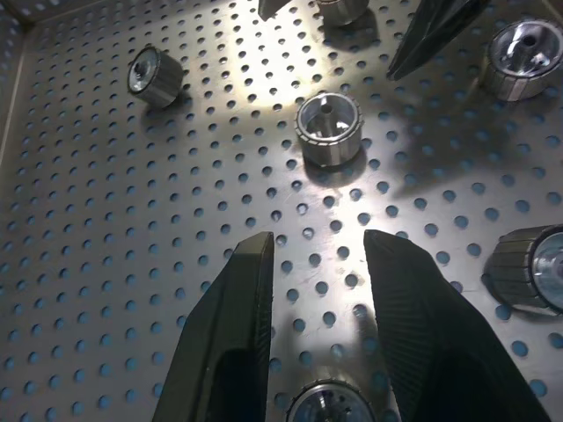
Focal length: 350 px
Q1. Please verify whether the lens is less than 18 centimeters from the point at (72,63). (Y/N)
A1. N

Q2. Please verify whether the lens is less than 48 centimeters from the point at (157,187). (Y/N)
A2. Y

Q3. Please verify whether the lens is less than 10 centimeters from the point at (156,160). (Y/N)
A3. N

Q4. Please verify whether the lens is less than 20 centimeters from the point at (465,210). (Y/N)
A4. Y

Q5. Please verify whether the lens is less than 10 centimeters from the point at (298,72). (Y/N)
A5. N

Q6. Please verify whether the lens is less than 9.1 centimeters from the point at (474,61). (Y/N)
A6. N

